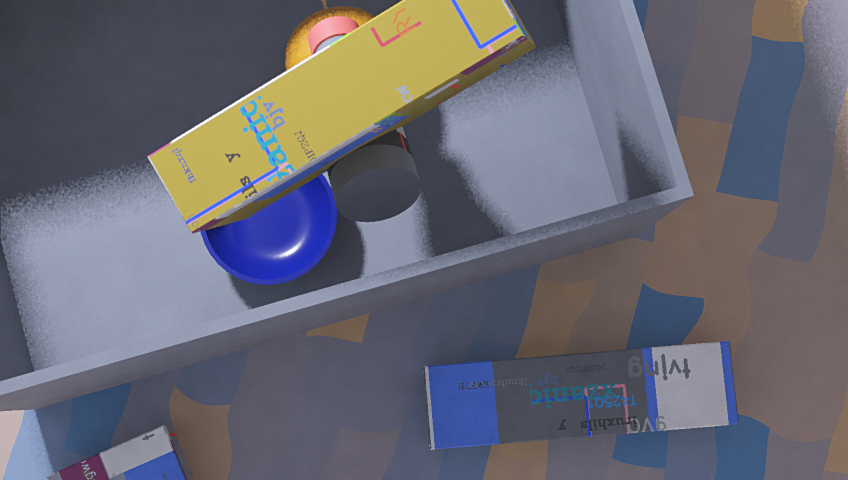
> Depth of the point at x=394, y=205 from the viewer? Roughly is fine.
It's 68 cm away.
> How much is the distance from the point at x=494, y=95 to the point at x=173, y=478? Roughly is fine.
Roughly 30 cm.
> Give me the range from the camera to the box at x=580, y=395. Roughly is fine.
Looks like 76 cm.
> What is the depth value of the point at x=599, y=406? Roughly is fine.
It's 76 cm away.
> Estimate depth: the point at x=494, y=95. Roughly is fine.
That's 81 cm.
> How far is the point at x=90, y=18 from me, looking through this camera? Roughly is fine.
The point at x=90, y=18 sits about 82 cm away.
